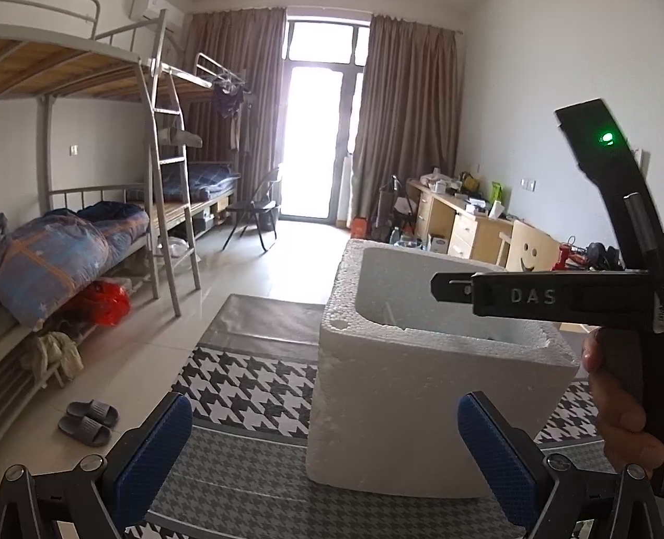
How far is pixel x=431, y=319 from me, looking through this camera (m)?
0.324 m
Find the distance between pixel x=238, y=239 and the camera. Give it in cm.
311.8 cm
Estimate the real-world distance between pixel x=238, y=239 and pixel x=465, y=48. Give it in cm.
353.9 cm
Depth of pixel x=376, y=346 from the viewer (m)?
0.166 m
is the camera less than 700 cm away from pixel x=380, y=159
Yes
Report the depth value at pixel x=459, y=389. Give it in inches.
6.7 in
